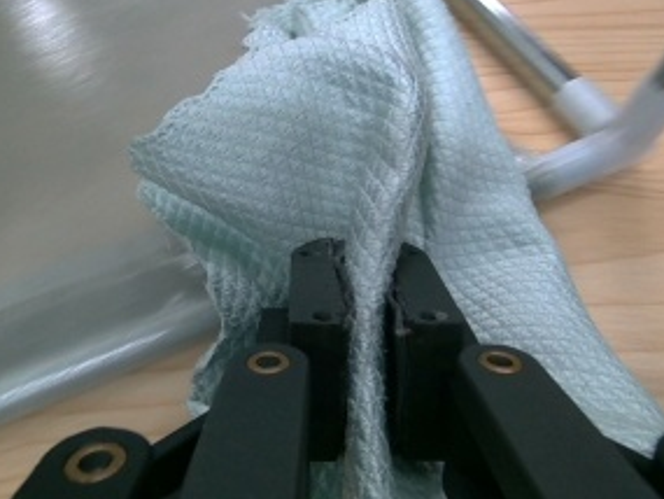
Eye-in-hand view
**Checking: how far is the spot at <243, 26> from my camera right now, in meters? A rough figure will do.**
0.17

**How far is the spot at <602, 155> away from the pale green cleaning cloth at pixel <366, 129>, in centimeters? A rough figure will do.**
8

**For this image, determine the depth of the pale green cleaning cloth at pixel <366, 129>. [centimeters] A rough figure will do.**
10

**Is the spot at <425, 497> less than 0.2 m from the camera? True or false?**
true

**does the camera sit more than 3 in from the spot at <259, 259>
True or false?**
true

